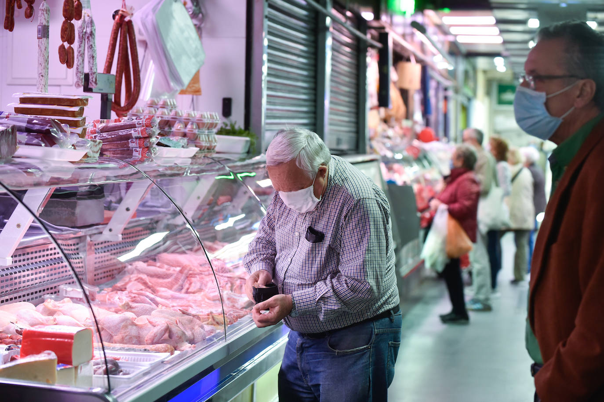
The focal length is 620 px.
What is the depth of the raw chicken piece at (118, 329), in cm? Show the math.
Edge pixels: (101, 329), (139, 329)
Actual span ≈ 14.5 cm
Apparent span = 139 - 101 = 38 px
Distance = focal length · actual span / apparent span = 620 · 14.5 / 38 = 236.6 cm
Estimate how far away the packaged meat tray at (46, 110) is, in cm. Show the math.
Edge pixels: (8, 106), (84, 110)
Actual span ≈ 30.7 cm
Apparent span = √((84 - 8)² + (110 - 106)²) = 76 px
Distance = focal length · actual span / apparent span = 620 · 30.7 / 76 = 250.4 cm
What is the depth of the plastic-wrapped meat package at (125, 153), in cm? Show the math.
Edge pixels: (100, 153), (157, 149)
Actual span ≈ 26.5 cm
Apparent span = √((157 - 100)² + (153 - 149)²) = 57 px
Distance = focal length · actual span / apparent span = 620 · 26.5 / 57 = 288.2 cm
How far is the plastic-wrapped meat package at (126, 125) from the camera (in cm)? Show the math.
Edge pixels: (87, 127), (157, 120)
Actual span ≈ 33.3 cm
Apparent span = √((157 - 87)² + (127 - 120)²) = 70 px
Distance = focal length · actual span / apparent span = 620 · 33.3 / 70 = 294.9 cm
